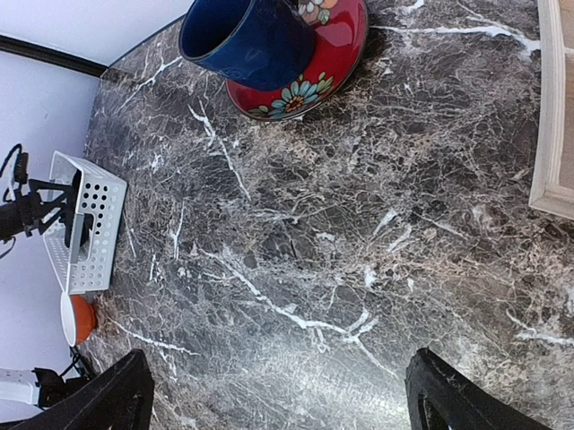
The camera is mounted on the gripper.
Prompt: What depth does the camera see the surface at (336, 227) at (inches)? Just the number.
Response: 9.1

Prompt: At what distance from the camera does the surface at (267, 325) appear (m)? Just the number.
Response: 0.263

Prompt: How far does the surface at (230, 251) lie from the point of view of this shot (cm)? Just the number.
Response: 29.6

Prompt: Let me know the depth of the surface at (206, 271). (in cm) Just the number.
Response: 31.7

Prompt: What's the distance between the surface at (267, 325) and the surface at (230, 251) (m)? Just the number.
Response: 0.081

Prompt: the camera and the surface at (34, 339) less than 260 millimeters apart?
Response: nope

